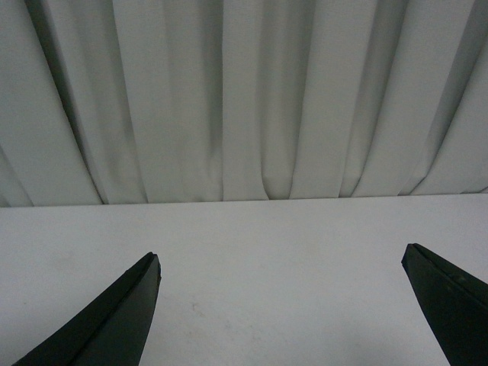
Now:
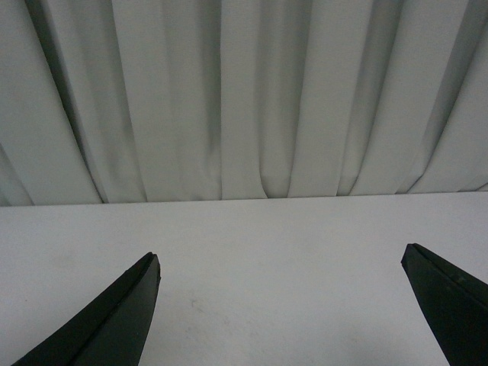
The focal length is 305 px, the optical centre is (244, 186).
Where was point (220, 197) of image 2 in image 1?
[221, 199]
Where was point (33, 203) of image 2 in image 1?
[32, 204]
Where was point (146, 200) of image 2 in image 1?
[146, 201]
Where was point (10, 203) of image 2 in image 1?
[9, 204]
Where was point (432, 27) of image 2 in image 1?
[437, 28]
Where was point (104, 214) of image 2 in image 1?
[105, 215]
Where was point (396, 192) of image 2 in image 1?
[398, 194]
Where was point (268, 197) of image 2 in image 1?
[269, 198]
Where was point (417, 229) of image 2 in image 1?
[420, 232]
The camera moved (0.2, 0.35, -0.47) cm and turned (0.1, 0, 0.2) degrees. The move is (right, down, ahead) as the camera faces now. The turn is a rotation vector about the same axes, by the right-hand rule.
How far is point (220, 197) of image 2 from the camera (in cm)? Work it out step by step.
Match in image 1: (221, 199)
Lens distortion: small
Without the rotation = (221, 199) rotated by (-0.1, 0, -0.2) degrees = (221, 200)
Shift in y = 200 - 197 = 3 px, too small to triangulate
Depth by eye: about 59.2 cm
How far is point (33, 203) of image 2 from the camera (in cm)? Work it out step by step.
Match in image 1: (32, 204)
Lens distortion: small
Without the rotation = (32, 204) rotated by (-0.1, 0, -0.2) degrees = (32, 205)
Shift in y = 205 - 203 = 2 px, too small to triangulate
Depth by eye: about 58.0 cm
